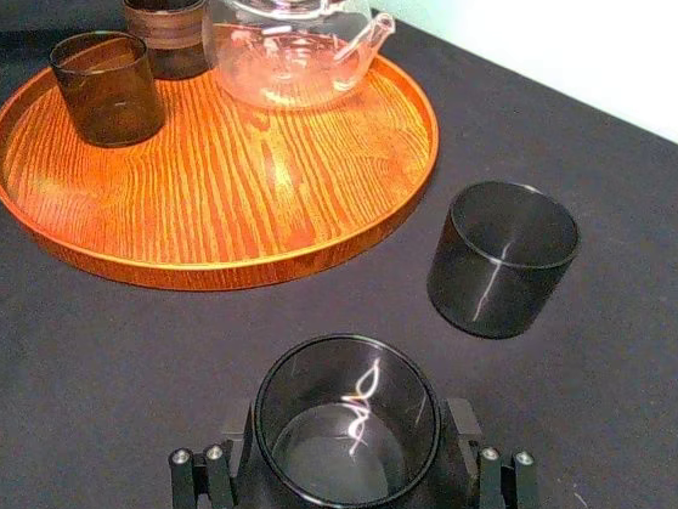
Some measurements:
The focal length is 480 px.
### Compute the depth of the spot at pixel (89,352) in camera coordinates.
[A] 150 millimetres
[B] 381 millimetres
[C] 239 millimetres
C

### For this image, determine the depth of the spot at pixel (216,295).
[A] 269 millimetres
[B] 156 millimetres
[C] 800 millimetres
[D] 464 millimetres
A

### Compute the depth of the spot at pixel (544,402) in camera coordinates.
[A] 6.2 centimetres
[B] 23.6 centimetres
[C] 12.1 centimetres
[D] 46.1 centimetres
B

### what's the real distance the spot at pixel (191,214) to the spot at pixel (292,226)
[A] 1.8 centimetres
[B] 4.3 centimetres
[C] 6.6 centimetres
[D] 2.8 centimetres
C

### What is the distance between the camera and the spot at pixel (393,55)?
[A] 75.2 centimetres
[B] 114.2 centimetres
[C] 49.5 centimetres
C

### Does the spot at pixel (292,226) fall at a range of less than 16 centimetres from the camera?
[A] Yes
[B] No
B

